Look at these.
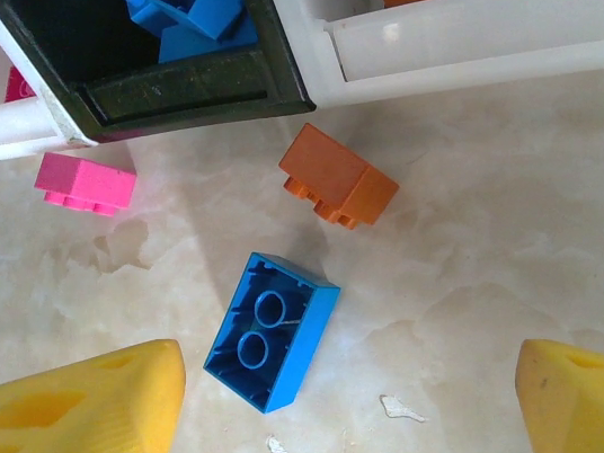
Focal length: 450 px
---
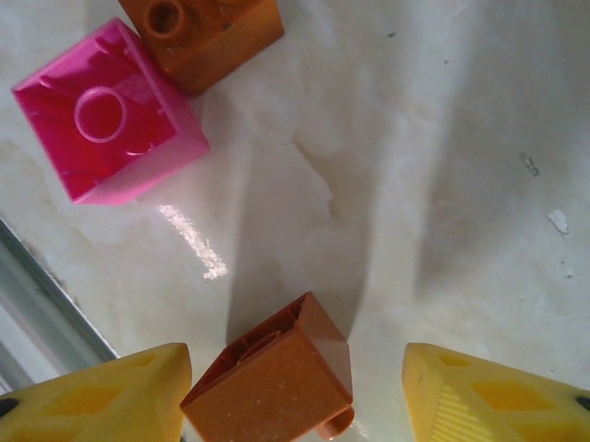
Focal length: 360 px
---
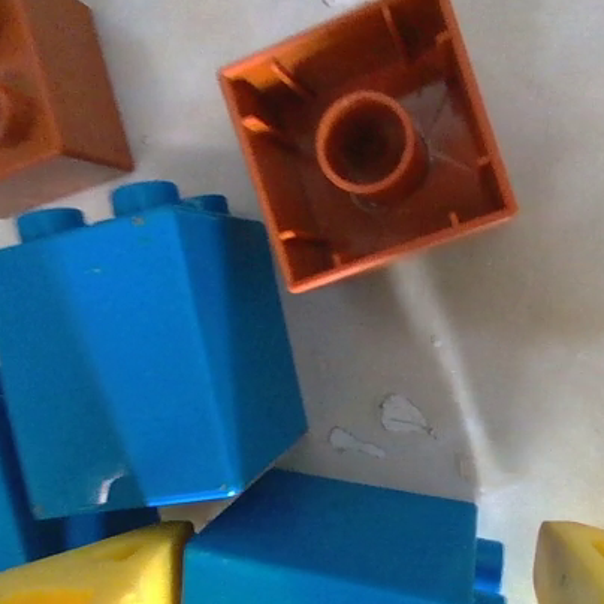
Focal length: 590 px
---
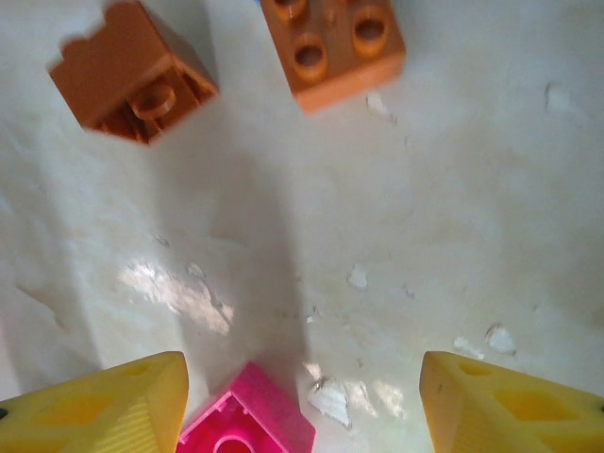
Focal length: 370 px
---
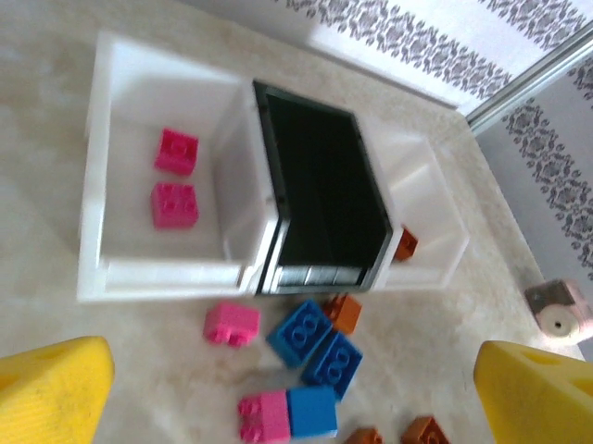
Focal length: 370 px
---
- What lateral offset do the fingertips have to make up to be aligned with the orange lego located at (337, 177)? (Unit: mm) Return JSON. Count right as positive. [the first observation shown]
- {"right_mm": -4}
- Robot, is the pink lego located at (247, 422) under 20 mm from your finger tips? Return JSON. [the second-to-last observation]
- {"estimate": false}
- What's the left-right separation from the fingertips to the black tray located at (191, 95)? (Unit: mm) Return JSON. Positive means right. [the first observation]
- {"right_mm": -64}
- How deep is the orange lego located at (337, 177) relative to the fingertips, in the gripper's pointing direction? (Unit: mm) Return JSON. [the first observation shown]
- {"estimate_mm": 69}
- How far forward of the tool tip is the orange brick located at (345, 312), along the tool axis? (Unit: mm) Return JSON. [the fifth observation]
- {"estimate_mm": 183}
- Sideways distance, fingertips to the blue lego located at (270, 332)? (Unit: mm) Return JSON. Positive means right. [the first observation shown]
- {"right_mm": -29}
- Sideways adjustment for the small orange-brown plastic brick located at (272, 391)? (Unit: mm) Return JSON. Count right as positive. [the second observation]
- {"right_mm": -5}
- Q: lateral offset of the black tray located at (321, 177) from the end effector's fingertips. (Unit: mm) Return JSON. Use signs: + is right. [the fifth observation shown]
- {"right_mm": 31}
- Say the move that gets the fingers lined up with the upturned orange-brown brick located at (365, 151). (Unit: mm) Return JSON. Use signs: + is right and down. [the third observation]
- {"right_mm": 0, "down_mm": -58}
